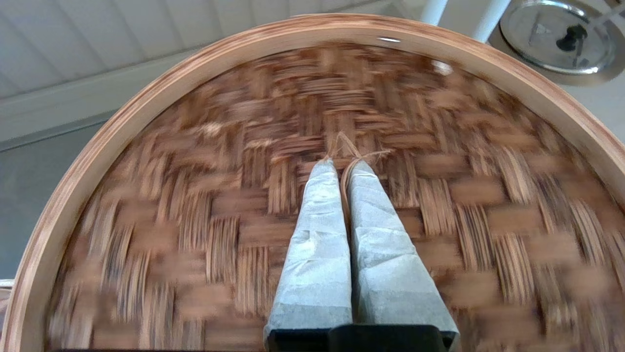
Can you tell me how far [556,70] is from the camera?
71.3cm

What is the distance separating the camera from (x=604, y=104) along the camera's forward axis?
67.5cm

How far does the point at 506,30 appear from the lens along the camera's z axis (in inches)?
30.43
